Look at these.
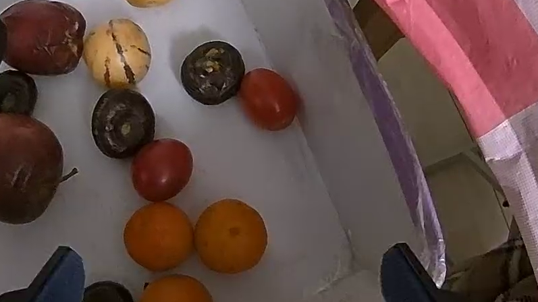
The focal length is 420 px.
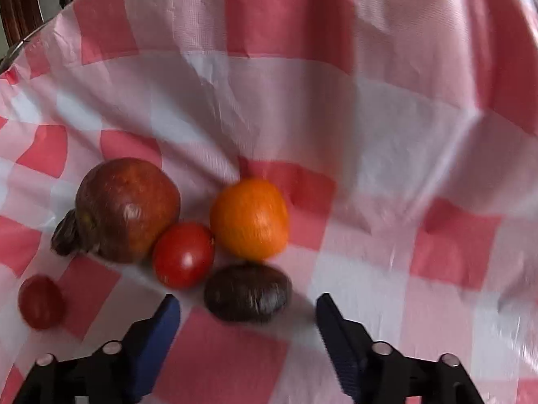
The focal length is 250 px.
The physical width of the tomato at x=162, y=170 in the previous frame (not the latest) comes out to 0.04 m.
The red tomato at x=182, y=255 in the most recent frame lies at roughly 0.12 m from the camera.
